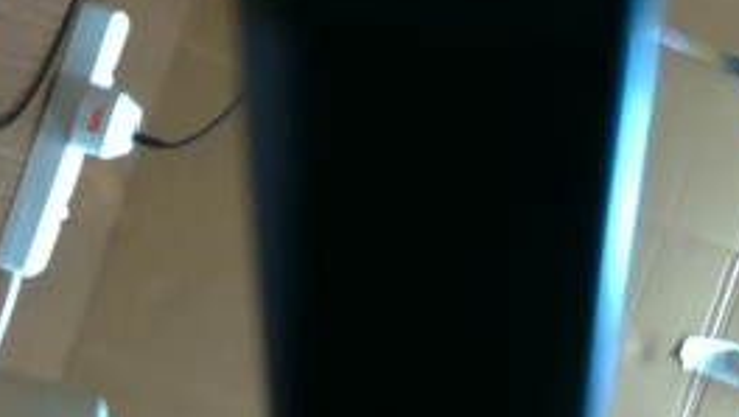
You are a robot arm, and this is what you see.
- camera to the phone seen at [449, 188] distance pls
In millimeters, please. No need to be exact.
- 47 mm
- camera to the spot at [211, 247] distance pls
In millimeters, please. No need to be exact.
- 1137 mm
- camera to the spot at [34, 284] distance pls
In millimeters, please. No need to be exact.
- 819 mm
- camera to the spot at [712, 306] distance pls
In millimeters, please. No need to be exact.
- 1154 mm
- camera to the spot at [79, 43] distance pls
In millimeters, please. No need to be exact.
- 668 mm
